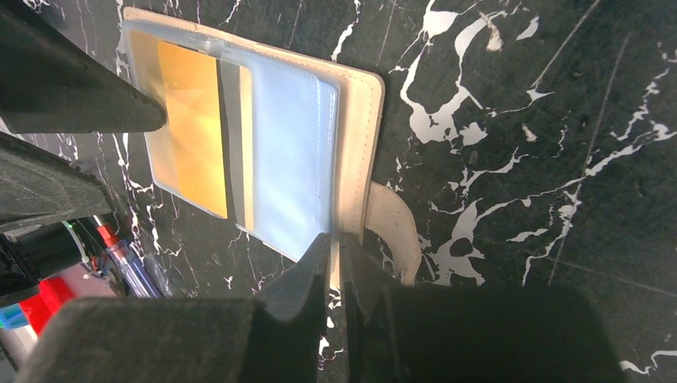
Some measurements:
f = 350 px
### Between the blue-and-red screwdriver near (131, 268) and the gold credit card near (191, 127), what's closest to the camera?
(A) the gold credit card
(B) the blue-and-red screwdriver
(A) the gold credit card

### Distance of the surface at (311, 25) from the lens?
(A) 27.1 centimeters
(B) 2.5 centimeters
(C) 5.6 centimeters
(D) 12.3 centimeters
(D) 12.3 centimeters

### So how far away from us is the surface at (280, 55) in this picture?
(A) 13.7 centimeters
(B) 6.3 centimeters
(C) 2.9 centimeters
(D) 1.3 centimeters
(A) 13.7 centimeters

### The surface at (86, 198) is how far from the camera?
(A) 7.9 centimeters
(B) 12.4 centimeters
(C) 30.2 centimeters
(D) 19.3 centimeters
(B) 12.4 centimeters

